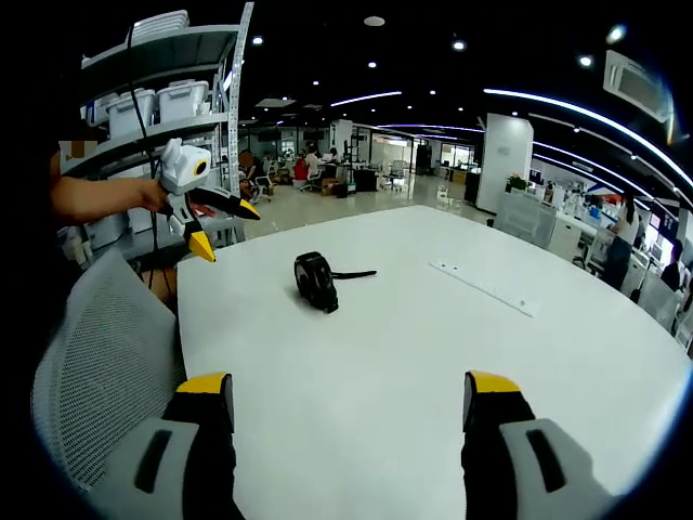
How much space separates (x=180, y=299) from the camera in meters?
0.40

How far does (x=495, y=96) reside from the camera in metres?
3.04

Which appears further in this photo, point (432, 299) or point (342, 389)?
point (432, 299)

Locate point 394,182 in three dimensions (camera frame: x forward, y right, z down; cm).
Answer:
(544.4, 111.9, -216.1)

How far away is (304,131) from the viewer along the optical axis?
17.936 feet

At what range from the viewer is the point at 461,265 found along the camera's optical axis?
56.8 centimetres

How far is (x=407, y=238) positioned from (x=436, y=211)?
484 millimetres

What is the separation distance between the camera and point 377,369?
288 mm

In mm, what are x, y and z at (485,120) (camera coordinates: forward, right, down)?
(3944, 3250, -3538)

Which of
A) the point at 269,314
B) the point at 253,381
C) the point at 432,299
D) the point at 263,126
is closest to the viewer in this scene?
the point at 253,381

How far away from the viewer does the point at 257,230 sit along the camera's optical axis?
295.6 centimetres

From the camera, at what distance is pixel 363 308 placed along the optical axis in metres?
0.41

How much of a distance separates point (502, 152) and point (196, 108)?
18.550 ft

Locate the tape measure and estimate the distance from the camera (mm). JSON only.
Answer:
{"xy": [315, 280], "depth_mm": 380}

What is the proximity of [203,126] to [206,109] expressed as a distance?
0.12 metres

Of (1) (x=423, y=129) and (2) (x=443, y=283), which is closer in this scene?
(2) (x=443, y=283)

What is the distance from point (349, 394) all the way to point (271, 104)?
20.558 feet

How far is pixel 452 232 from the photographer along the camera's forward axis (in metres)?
0.81
